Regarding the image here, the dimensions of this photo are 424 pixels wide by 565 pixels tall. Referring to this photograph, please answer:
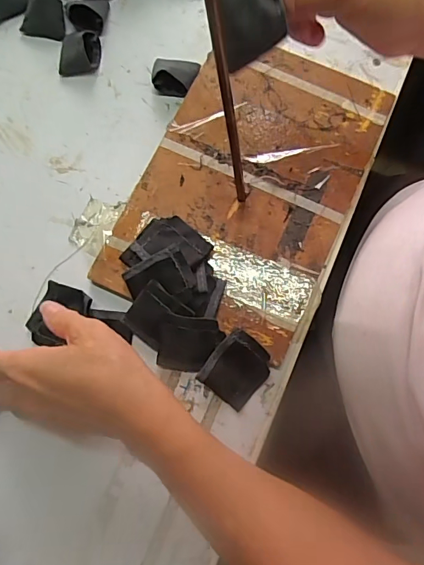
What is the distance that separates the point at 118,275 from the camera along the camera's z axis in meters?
0.370

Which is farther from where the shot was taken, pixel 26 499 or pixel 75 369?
pixel 26 499

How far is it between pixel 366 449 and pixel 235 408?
111 mm

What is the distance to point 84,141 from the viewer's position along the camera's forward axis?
1.367 ft

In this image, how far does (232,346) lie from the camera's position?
0.349 meters

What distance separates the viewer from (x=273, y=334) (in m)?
0.353

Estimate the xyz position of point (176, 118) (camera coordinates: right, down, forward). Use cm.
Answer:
(-3.0, -15.3, 39.8)

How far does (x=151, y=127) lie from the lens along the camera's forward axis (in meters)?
0.414

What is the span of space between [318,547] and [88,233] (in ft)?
0.973

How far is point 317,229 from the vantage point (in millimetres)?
367

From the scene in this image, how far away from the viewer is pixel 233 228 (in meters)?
0.374

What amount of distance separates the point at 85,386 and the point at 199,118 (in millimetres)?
254

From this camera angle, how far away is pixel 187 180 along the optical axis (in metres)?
0.386

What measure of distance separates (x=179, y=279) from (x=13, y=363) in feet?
0.424

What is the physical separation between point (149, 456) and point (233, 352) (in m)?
0.108

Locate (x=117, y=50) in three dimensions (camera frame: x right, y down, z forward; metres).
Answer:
(-0.089, -0.229, 0.427)

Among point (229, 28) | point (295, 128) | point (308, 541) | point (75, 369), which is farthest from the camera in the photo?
point (295, 128)

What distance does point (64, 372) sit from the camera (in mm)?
282

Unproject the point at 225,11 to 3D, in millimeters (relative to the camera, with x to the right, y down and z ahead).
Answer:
(8, -128, 199)

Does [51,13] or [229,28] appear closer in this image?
[229,28]

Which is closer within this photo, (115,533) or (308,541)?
(308,541)

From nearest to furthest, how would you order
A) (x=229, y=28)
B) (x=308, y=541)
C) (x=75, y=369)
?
(x=229, y=28) < (x=308, y=541) < (x=75, y=369)

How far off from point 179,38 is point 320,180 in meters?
0.207
